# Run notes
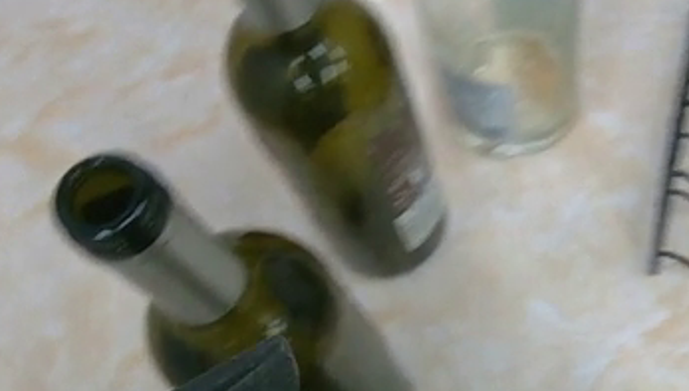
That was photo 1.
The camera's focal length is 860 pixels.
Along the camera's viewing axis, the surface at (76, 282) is 585 millimeters out.
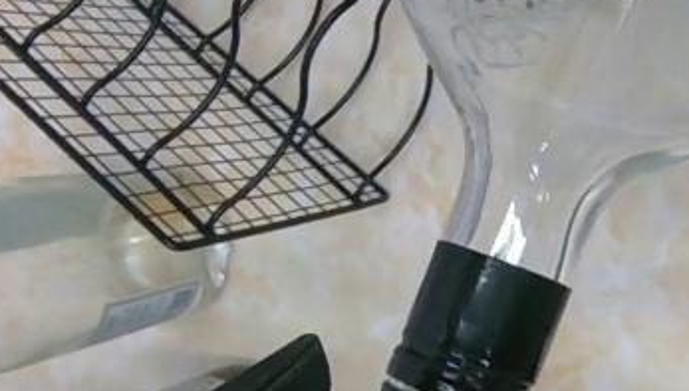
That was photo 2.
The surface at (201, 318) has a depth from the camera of 547 millimeters.
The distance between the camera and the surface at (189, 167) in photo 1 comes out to 602 millimeters.
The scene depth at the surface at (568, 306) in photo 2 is 410 millimeters.
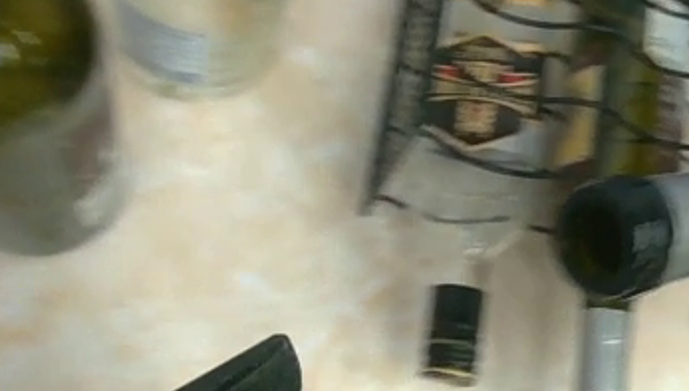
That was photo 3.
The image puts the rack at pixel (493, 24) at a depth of 463 millimeters.
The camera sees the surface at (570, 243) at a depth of 195 millimeters.
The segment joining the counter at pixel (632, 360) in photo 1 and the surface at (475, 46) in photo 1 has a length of 200 millimeters.
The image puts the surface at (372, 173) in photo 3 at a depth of 509 millimeters.
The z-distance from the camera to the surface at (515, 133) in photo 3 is 438 millimeters.
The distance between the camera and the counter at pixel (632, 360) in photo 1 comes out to 473 millimeters.
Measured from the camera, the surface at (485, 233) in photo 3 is 491 millimeters away.
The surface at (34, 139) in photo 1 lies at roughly 640 millimeters from the camera.
